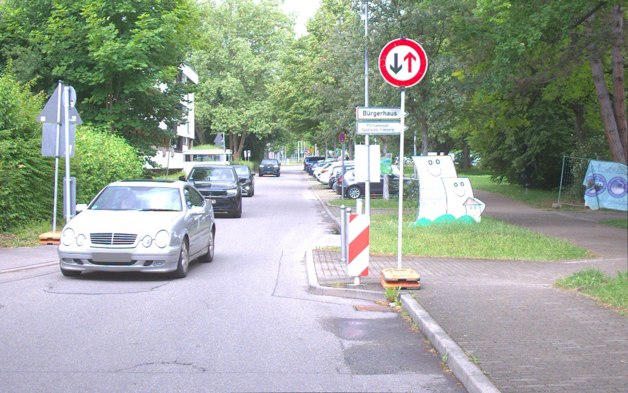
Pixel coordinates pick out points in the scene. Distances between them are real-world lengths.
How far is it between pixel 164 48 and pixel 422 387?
3105 cm

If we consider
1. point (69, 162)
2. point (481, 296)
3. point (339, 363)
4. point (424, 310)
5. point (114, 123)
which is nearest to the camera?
point (339, 363)

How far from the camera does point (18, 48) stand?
38.1 metres

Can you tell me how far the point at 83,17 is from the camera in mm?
35243

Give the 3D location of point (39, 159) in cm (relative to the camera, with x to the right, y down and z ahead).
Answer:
(-539, -65, 2217)

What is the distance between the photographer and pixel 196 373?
8529mm

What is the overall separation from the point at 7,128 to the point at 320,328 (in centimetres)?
1270

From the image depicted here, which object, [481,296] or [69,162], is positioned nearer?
[481,296]

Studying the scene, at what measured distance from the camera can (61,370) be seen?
8.64 meters

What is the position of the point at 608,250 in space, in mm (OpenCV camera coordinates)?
(6249, 1213, 23649)

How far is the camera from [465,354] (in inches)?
345

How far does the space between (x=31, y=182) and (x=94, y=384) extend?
48.3 ft

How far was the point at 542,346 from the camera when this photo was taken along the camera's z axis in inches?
354

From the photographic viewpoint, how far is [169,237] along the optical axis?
15509mm

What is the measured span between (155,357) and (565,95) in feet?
118

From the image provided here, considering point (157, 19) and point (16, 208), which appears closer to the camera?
point (16, 208)

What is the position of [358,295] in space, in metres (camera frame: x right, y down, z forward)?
(0.55, 1.21, 13.28)

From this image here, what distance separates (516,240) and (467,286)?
9662 mm

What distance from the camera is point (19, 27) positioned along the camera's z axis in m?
37.6

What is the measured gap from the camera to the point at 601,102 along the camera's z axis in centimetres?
4540

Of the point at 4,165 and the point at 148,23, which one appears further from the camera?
the point at 148,23

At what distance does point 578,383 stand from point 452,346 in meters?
1.83

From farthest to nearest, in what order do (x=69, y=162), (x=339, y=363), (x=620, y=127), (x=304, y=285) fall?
1. (x=620, y=127)
2. (x=69, y=162)
3. (x=304, y=285)
4. (x=339, y=363)
